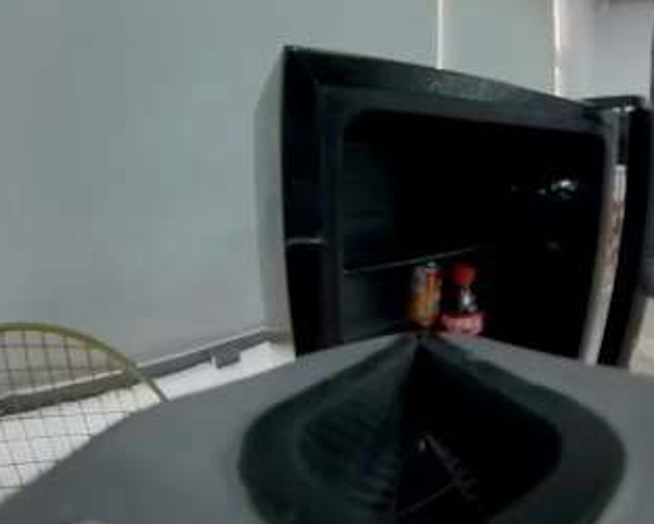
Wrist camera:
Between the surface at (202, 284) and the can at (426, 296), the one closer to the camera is the can at (426, 296).
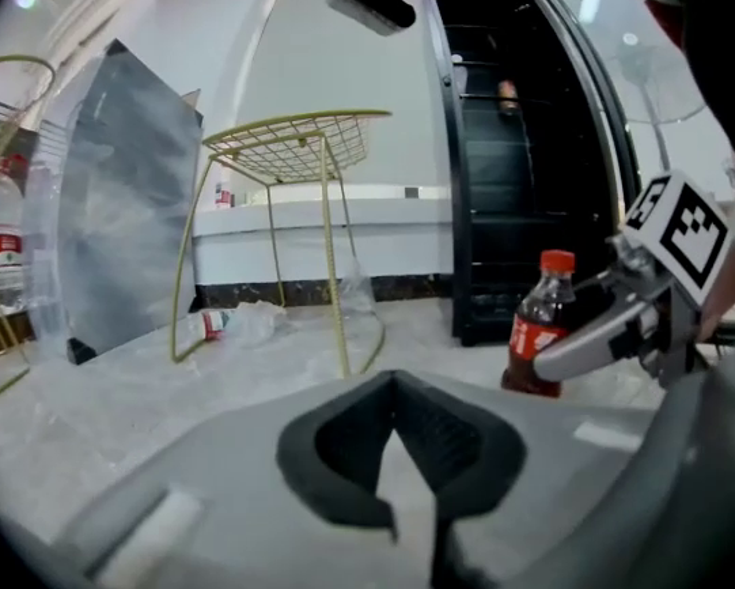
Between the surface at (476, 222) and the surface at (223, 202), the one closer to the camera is the surface at (476, 222).
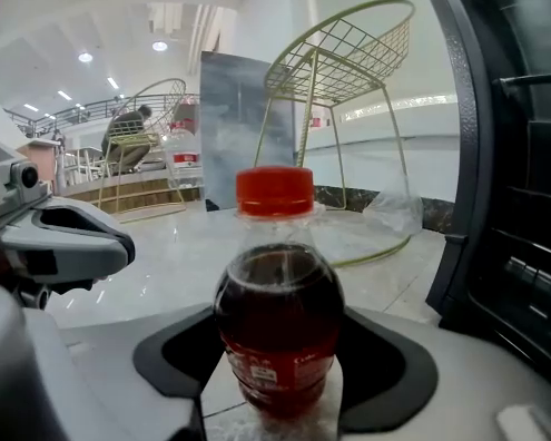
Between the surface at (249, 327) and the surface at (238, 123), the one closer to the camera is the surface at (249, 327).
